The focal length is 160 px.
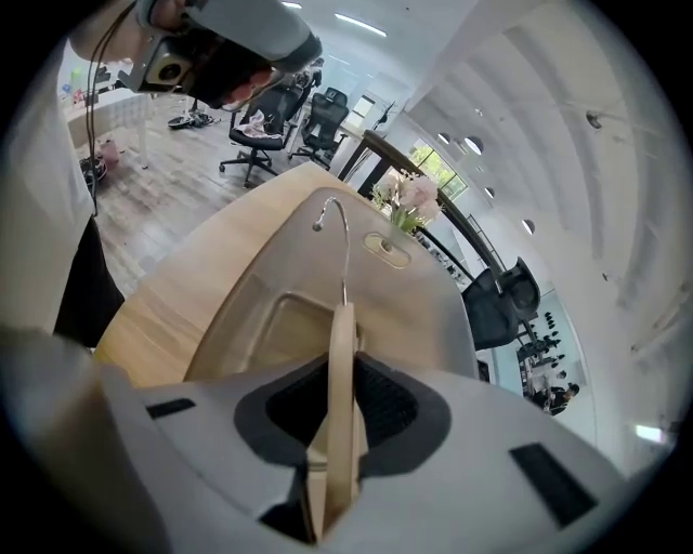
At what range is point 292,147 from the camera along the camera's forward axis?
2148 millimetres

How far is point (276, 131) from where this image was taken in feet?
4.27

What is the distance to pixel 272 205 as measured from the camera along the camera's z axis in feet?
1.42

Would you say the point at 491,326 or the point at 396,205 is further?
the point at 491,326

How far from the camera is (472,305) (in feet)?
2.59

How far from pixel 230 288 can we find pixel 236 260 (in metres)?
0.07

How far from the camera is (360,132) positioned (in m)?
1.99

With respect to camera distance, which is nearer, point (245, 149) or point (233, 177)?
point (233, 177)

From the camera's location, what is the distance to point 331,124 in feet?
5.34

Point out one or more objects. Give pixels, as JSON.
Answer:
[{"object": "container", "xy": [433, 313]}]

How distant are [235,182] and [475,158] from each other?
650.0 centimetres

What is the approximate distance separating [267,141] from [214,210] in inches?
30.96

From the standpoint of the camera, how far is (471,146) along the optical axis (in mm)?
2584

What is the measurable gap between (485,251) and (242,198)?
134.0 cm

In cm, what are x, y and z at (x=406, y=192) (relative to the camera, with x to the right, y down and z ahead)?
(12.5, -16.9, 30.4)

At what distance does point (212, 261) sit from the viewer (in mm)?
273

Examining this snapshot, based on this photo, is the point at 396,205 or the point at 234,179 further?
the point at 234,179

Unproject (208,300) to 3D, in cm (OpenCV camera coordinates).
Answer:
(-24.5, 4.7, 24.0)
